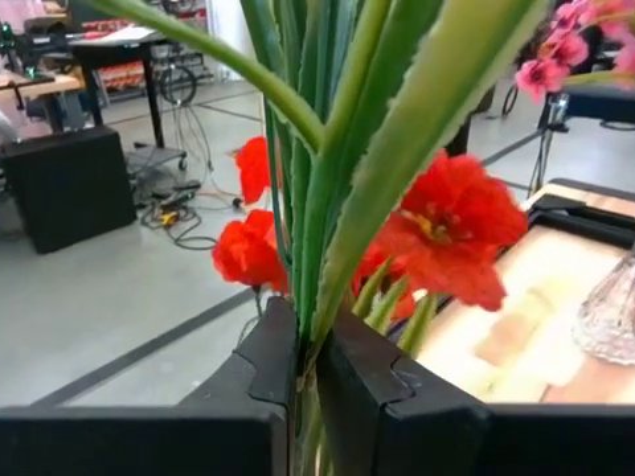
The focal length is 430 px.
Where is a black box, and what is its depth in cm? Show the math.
Position in the image: (68, 185)
Edges: (16, 201), (128, 173)
Apparent span = sqrt((128 - 16)^2 + (201 - 173)^2) = 115 px
Physical span ≈ 59.8 cm
Distance from the camera = focal length * physical span / apparent span = 430 * 59.8 / 115 = 223.6 cm
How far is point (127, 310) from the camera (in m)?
1.926
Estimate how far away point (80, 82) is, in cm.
240.0
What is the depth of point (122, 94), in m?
4.502
